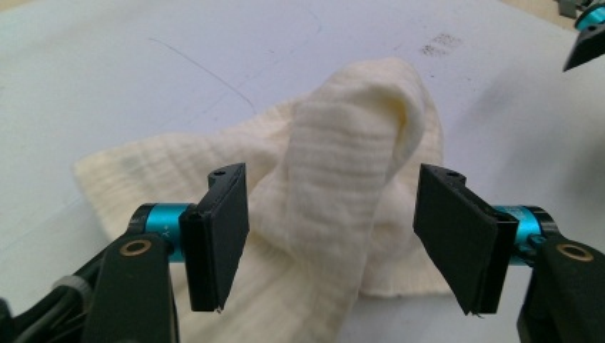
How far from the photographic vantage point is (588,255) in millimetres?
64

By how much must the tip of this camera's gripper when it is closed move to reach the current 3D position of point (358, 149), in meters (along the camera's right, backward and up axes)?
(0.011, -0.003, 0.015)

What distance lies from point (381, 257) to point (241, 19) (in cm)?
25.5

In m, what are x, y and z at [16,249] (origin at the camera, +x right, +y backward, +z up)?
(-0.141, -0.152, -0.039)

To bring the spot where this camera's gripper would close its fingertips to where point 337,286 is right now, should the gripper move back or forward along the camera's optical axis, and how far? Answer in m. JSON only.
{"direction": "forward", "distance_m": 0.022}

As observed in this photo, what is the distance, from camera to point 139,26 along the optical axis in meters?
0.276

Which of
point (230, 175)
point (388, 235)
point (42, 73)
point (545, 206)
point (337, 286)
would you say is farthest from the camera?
point (42, 73)

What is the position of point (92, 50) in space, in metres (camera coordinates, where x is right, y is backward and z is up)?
(-0.168, -0.246, 0.096)

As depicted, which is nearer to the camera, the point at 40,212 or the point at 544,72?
the point at 40,212

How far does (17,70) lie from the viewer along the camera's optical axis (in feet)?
0.732

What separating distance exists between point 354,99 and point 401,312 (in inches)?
4.25

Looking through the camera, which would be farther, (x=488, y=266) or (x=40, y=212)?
(x=40, y=212)

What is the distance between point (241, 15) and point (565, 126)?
0.302 metres

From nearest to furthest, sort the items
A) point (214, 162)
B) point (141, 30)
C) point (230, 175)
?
point (230, 175), point (214, 162), point (141, 30)

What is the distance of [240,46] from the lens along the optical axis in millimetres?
273

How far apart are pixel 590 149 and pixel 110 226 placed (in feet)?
1.090

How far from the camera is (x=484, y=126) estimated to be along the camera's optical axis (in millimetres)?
242

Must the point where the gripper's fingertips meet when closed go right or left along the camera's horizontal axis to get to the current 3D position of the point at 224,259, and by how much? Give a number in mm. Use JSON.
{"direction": "left", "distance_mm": 29}

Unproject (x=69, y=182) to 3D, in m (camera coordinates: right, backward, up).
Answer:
(-0.133, -0.176, -0.007)

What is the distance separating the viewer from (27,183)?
0.173 metres

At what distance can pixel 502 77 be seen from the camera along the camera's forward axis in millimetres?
281

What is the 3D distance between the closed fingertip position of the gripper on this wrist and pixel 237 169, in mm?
36

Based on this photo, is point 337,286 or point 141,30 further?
point 141,30

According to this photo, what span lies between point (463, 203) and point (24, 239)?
198 millimetres

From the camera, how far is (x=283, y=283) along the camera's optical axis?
0.148 meters

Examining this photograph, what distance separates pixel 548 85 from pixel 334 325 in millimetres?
297

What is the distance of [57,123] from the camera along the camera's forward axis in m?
0.199
